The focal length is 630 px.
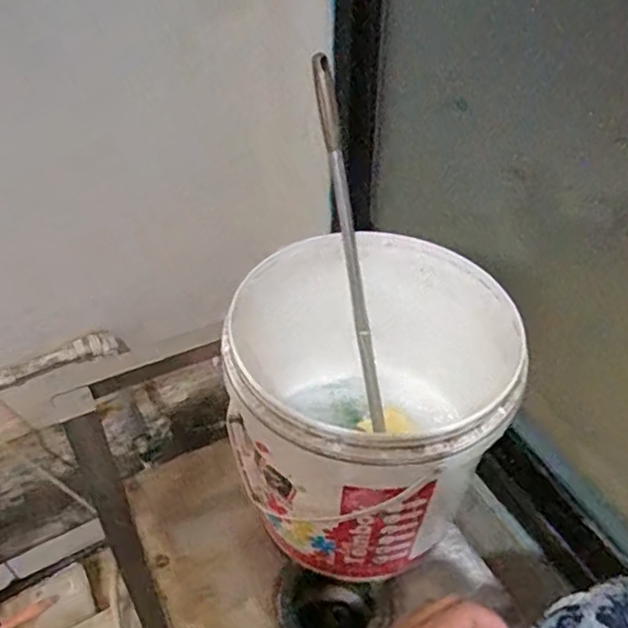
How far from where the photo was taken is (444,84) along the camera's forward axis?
841mm

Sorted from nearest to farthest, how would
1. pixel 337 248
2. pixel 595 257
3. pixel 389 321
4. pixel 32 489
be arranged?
pixel 337 248 < pixel 389 321 < pixel 595 257 < pixel 32 489

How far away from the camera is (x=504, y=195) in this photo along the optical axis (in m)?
0.924

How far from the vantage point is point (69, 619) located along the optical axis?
1420 mm

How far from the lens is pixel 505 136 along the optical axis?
879mm

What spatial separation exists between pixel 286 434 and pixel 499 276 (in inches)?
21.33

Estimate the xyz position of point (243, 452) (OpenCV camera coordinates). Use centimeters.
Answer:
(-8.2, 16.0, 73.0)

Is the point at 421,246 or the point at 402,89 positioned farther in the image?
the point at 402,89

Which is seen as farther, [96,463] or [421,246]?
[96,463]

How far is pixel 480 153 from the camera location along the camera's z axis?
0.904 m

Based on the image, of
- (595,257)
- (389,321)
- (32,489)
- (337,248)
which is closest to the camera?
(337,248)

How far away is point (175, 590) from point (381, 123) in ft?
2.189

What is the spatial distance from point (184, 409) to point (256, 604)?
0.689m

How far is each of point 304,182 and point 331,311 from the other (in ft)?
1.526

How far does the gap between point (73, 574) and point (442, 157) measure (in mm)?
1236

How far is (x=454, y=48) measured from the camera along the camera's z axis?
2.640 feet

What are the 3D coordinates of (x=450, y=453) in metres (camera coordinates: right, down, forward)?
(0.121, 0.124, 0.560)

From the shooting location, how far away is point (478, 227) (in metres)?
0.959

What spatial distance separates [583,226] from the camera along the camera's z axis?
91.5 centimetres

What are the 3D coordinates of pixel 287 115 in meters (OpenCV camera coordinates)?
(-0.047, -0.354, 1.127)

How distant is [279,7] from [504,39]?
1.126 ft

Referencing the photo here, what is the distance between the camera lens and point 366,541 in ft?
2.240

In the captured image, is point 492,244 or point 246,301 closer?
point 246,301
